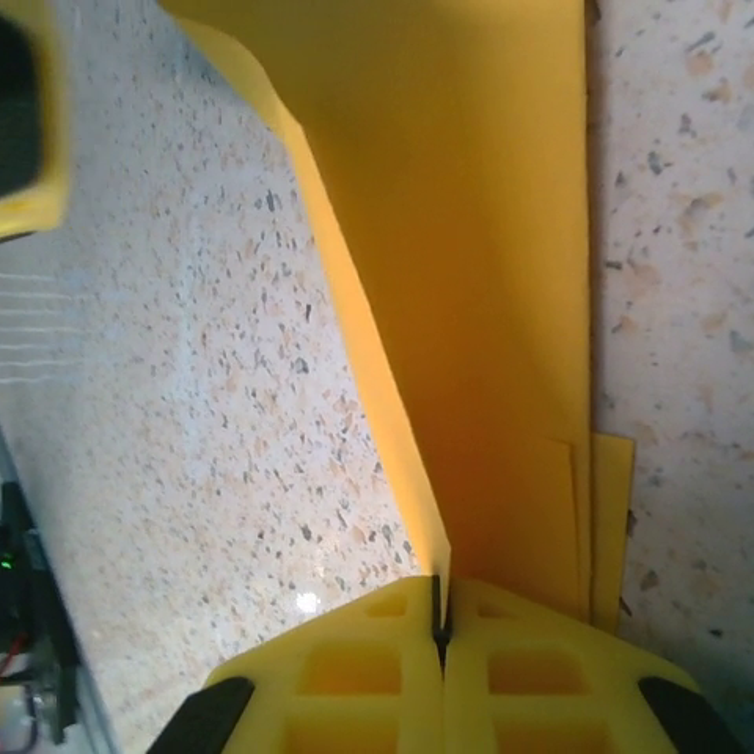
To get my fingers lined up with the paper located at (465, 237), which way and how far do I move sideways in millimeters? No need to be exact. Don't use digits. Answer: Three millimetres to the right.
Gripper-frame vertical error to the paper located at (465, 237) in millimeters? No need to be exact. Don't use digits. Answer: Fifty-two millimetres up.
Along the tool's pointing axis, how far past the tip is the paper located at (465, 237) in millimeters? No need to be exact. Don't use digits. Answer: Twenty-one millimetres.
